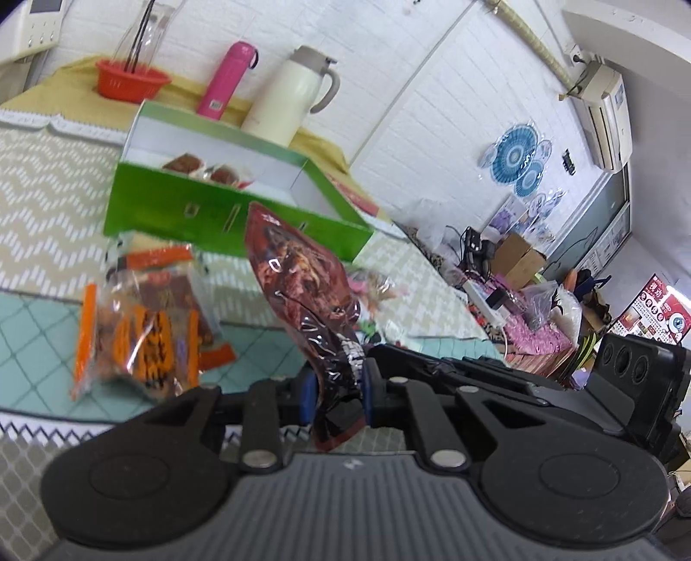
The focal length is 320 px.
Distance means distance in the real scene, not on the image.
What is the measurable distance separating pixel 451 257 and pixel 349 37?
0.82 m

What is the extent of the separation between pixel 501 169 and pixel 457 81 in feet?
1.70

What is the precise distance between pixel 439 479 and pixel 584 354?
1687 millimetres

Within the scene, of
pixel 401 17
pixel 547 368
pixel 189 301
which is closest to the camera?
pixel 189 301

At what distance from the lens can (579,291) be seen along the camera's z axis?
244.8 centimetres

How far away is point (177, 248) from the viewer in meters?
0.21

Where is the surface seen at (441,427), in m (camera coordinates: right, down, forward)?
(0.020, 0.034, 0.070)

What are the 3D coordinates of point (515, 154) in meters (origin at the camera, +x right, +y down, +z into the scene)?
(0.705, -0.585, 1.215)

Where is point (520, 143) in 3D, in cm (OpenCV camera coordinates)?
(72.3, -62.9, 118.3)

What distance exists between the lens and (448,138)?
1.02 m

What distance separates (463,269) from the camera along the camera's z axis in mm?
1195

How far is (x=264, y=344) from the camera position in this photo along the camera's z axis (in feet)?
0.77

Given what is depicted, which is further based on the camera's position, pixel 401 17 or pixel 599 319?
pixel 599 319

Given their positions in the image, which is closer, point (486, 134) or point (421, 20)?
point (421, 20)

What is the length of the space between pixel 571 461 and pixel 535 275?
74.40 inches

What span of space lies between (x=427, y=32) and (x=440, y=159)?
47.5 cm

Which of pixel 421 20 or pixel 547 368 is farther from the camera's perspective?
pixel 547 368

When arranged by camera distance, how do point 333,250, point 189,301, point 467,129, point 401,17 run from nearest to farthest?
point 189,301, point 333,250, point 401,17, point 467,129

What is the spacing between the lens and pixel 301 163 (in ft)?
1.55

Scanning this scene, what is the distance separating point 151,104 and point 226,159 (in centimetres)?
14.1

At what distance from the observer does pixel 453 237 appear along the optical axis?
3.781 ft

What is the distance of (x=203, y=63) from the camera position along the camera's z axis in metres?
0.55

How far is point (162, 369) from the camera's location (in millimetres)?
147
